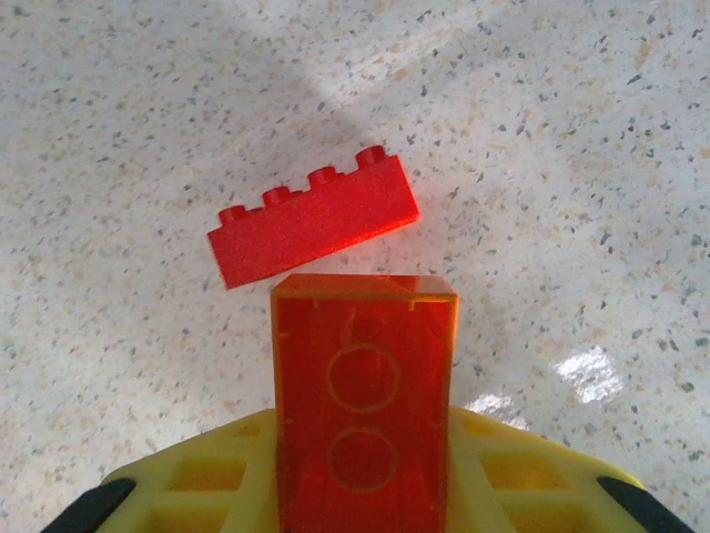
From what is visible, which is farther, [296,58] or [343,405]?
[296,58]

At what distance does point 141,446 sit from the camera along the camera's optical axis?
0.595 feet

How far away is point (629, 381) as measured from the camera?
14.6 cm

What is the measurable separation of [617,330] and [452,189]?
0.240ft

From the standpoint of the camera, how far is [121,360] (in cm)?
17.9

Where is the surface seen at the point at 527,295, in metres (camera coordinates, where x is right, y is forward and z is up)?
(0.059, 0.149, -0.009)

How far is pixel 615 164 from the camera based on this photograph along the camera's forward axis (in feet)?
0.461

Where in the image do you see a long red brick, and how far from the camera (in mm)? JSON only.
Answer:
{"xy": [314, 229], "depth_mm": 129}

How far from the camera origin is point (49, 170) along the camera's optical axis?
0.581ft

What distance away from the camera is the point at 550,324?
0.487ft

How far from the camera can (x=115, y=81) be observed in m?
0.168

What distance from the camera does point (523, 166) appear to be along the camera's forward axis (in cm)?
14.5

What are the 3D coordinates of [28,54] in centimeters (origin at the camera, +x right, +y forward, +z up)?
(-13.3, 17.4, 8.7)

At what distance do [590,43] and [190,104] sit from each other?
0.141m

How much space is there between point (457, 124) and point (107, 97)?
5.35 inches

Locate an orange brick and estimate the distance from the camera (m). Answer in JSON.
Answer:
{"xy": [364, 416], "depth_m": 0.073}

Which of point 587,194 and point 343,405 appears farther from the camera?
point 587,194

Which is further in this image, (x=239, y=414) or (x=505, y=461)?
(x=239, y=414)

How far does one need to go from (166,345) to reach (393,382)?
0.434 ft
